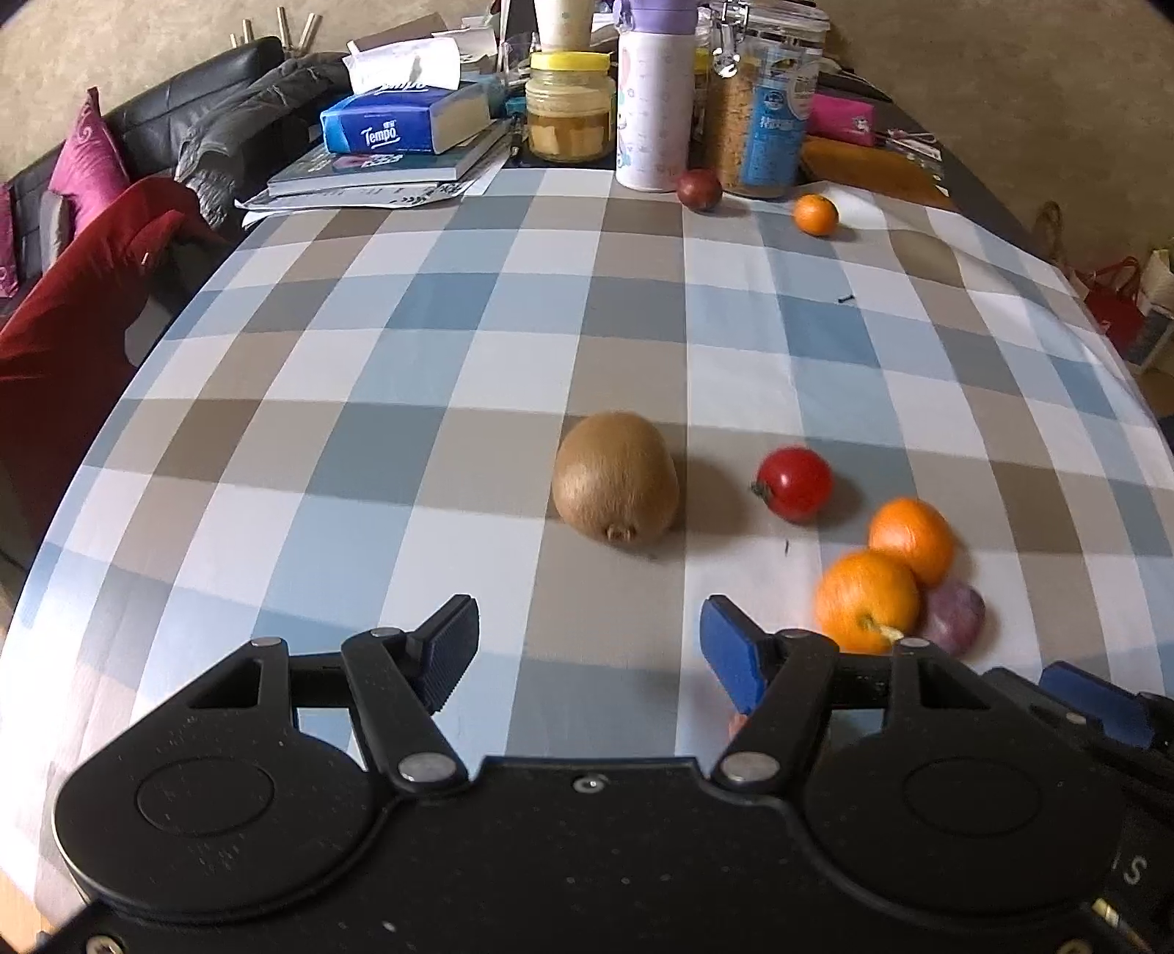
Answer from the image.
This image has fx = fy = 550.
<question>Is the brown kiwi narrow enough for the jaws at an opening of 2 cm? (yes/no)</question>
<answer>No.</answer>
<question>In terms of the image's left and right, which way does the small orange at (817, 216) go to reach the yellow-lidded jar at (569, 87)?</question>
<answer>Left.</answer>
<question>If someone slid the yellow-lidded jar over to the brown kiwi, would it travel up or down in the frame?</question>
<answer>Down.</answer>
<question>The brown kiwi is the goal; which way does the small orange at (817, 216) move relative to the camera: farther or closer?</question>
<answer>Closer.</answer>
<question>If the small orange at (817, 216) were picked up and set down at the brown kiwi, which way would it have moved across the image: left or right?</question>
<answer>Left.</answer>
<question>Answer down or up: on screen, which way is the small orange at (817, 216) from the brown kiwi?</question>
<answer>Up.</answer>
